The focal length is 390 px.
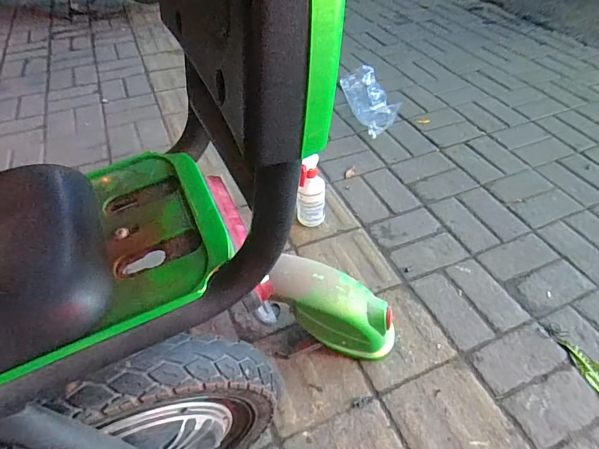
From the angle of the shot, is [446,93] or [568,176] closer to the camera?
[568,176]

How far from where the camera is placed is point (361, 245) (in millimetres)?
1001

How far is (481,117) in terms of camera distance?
1.412m

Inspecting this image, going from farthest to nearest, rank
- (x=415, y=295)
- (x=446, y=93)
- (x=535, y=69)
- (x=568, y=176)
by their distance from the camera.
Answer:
(x=535, y=69), (x=446, y=93), (x=568, y=176), (x=415, y=295)

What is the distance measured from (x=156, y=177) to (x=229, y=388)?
9.80 inches

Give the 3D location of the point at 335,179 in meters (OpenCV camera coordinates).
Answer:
(0.110, -0.135, 1.183)

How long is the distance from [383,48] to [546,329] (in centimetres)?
150.2

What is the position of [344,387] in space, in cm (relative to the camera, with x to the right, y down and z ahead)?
(8.7, 31.2, 74.6)

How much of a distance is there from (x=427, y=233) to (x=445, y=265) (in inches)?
4.27

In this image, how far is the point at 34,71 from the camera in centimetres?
173.2

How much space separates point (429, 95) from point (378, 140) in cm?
41.0

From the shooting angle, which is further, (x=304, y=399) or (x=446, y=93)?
(x=446, y=93)

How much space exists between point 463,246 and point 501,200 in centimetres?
23.4

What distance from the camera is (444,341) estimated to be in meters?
0.816

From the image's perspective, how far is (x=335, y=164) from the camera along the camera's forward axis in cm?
123.6

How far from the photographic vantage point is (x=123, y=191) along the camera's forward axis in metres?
0.284

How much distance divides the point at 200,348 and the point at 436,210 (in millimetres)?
857

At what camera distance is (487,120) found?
4.589ft

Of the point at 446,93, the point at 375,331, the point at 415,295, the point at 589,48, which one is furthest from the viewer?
the point at 589,48

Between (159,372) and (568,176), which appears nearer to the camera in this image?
(159,372)

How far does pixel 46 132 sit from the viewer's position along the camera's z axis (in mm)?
1390

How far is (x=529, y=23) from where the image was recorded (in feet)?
6.673

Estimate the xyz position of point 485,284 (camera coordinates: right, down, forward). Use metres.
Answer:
(0.439, 0.142, 0.920)
